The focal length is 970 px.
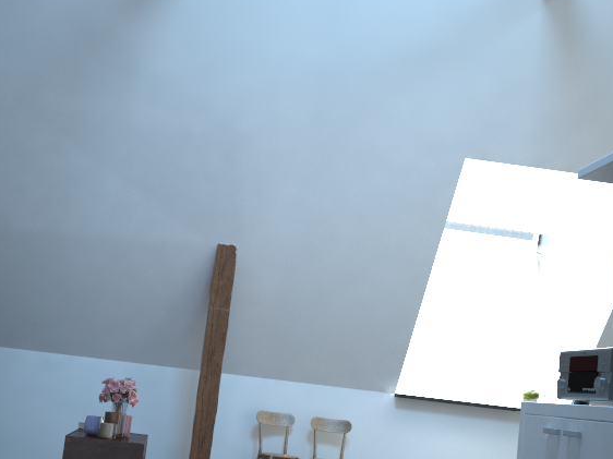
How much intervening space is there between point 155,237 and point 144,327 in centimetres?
83

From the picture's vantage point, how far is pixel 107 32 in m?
6.16

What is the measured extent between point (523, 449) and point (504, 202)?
14.6 feet

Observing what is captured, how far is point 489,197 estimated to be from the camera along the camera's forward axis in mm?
7854

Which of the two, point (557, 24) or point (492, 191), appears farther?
point (492, 191)

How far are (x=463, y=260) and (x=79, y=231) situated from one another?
27.0 ft

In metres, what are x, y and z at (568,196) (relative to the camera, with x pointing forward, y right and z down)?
(7.53, 2.00, -0.25)

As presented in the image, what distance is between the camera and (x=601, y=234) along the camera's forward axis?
783cm

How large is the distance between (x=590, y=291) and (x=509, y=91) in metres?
2.20

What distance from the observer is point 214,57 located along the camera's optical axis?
6.28 meters

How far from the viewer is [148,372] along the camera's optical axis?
7577 millimetres

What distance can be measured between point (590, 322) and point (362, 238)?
2110 mm

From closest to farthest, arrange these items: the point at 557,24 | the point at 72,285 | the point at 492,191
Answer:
the point at 557,24
the point at 72,285
the point at 492,191

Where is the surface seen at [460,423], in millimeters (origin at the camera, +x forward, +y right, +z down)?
(7864, 1250, 1576)

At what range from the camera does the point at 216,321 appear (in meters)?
7.02

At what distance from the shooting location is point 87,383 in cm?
750

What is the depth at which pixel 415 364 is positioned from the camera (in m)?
24.1

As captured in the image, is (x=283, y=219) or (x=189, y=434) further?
(x=189, y=434)

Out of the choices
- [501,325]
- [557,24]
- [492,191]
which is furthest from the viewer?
[501,325]

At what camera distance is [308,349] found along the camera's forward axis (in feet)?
24.8

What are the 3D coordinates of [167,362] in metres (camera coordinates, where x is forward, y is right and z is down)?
(7.58, -1.10, 1.05)

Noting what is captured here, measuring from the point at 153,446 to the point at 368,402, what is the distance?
1.75 meters

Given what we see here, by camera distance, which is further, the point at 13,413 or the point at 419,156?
the point at 13,413
